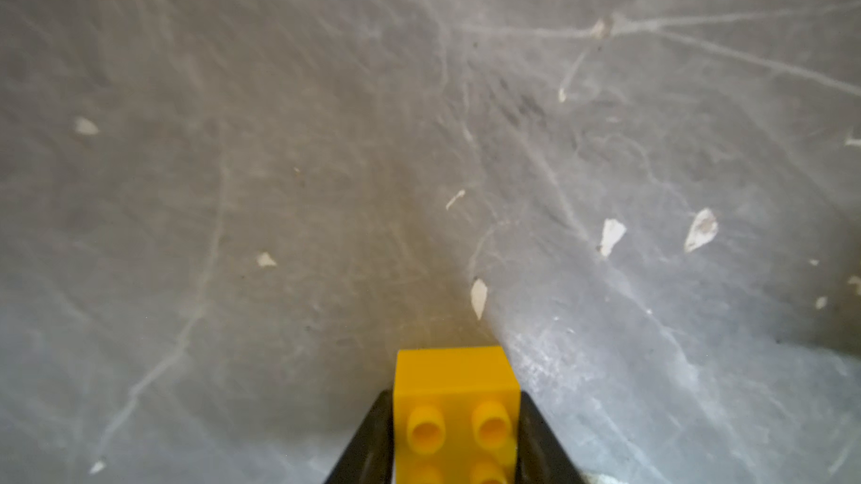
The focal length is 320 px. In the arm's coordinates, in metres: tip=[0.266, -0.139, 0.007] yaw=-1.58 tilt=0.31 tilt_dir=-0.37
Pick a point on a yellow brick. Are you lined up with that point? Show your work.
Yellow brick: pixel (456, 395)
Spot straight below the gripper: (448, 409)
Error right in the picture ≈ 0.001 m
Error up in the picture ≈ 0.013 m
Picture right, in the arm's axes = (cos(yaw), sin(yaw)) = (cos(-1.58), sin(-1.58)) = (-0.009, -1.000)
Picture up, in the arm's axes = (-sin(yaw), cos(yaw)) = (1.000, -0.009)
Move = error right · picture right + error up · picture up = 0.001 · (-0.009, -1.000) + 0.013 · (1.000, -0.009) = (0.013, -0.001) m
Target = tip + move = (0.266, -0.139) + (0.013, -0.001) = (0.279, -0.140) m
Length of the move = √(0.013² + (-0.001)²) = 0.013 m
Lined up (within 0.02 m)? 0.013 < 0.02, so yes
